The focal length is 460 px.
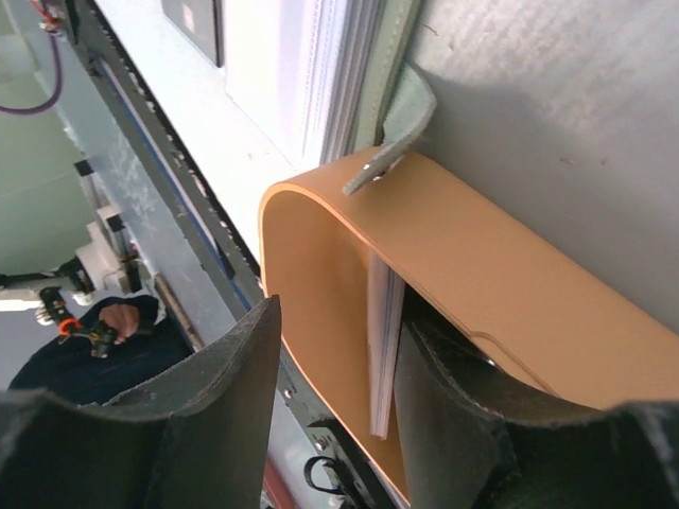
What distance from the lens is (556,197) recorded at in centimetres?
11.1

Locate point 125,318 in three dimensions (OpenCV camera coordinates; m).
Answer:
(-0.492, 0.148, 1.047)

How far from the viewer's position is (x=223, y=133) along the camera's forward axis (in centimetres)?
26.4

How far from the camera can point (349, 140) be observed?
6.07 inches

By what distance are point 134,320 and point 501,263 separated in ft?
3.587

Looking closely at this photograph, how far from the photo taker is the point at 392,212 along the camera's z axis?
11.5 cm

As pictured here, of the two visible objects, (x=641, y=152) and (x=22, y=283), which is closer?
(x=641, y=152)

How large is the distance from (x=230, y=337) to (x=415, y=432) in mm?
47

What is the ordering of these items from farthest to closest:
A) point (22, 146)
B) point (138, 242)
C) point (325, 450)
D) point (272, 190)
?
point (22, 146) → point (138, 242) → point (325, 450) → point (272, 190)

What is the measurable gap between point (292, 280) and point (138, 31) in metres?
0.231

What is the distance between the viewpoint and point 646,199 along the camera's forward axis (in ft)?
0.310

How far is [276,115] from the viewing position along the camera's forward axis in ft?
0.577

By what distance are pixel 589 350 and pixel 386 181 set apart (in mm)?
64

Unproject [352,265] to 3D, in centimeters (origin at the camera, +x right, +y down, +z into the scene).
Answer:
(0.5, 0.5, 18.9)

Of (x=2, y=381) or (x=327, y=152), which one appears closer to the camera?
(x=327, y=152)

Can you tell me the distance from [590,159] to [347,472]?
0.315 metres

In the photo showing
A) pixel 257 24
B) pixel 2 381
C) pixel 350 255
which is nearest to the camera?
pixel 257 24

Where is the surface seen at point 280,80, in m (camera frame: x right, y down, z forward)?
(-0.021, -0.062, 0.161)

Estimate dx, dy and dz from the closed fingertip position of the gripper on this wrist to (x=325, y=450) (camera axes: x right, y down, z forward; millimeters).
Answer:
(-10, 141, 219)

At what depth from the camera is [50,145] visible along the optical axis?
4.772 ft

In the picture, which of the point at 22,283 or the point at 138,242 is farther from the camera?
the point at 22,283

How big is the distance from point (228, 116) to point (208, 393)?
20.1 centimetres

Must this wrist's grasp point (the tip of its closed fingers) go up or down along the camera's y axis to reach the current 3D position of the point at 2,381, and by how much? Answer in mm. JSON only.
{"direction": "down", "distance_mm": 468}

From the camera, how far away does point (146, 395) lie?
74 millimetres

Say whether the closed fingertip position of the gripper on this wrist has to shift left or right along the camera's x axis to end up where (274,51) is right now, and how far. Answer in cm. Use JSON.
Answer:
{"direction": "left", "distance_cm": 2.1}

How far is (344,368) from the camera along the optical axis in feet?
0.610

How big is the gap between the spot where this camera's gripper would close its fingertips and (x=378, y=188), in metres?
0.046
